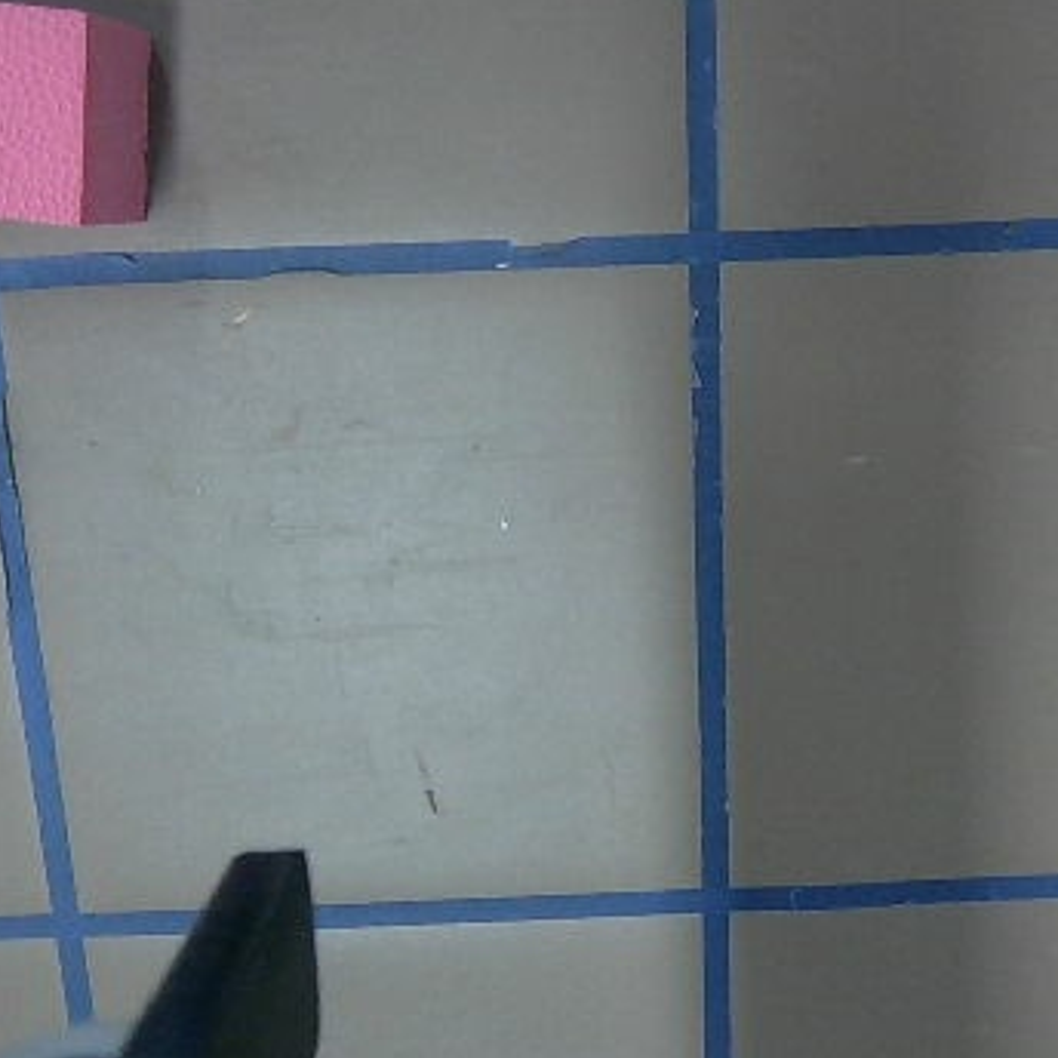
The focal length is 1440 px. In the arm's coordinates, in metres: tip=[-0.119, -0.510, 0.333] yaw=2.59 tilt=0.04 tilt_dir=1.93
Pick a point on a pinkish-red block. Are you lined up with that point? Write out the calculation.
Pinkish-red block: at (10, 109)
Where the gripper would land: (663, 403)
Gap right in the picture ≈ -0.185 m
Gap up in the picture ≈ 0.096 m
Picture right, in the arm's axes = (cos(yaw), sin(yaw)) = (cos(2.59), sin(2.59)) = (-0.852, 0.524)
Picture up, in the arm's axes = (-sin(yaw), cos(yaw)) = (-0.524, -0.852)
Move = gap right · picture right + gap up · picture up = -0.185 · (-0.852, 0.524) + 0.096 · (-0.524, -0.852) = (0.107, -0.179) m
Target = tip + move = (-0.119, -0.510) + (0.107, -0.179) = (-0.012, -0.689) m
Distance to move = √(0.107² + (-0.179)²) = 0.209 m
Lined up (within 0.02 m)? 0.209 ≥ 0.02, so no
